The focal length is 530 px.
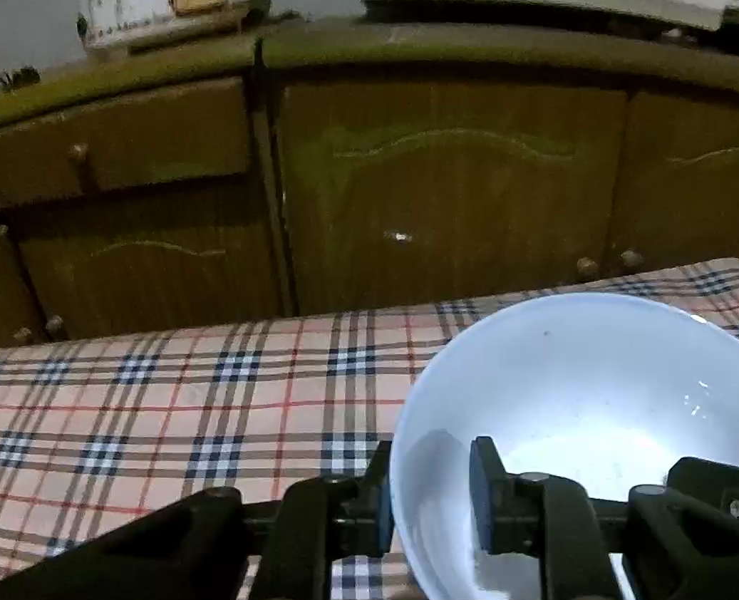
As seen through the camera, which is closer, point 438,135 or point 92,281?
point 438,135

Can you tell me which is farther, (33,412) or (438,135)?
(438,135)

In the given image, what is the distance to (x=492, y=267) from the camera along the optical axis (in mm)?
648

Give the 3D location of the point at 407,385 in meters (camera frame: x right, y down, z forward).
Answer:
(0.030, 0.067, 0.410)

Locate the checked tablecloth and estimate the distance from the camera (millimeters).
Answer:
[156, 417], 390 millimeters

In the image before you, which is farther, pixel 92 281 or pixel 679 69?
pixel 92 281

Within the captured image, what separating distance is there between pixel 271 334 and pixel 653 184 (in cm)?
48.3

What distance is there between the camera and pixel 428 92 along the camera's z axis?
54.0 centimetres

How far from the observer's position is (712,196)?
578mm

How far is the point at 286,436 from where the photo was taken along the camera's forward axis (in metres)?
0.371

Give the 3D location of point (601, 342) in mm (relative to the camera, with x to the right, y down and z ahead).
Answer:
(84, 15, 179)

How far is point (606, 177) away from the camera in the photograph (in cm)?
57.8

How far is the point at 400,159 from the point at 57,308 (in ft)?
1.788

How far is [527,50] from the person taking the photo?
0.502m

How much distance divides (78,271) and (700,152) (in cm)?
84.1

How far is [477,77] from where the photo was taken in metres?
0.528

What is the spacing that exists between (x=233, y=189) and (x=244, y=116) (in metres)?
0.098

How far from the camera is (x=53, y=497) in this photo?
0.323 metres
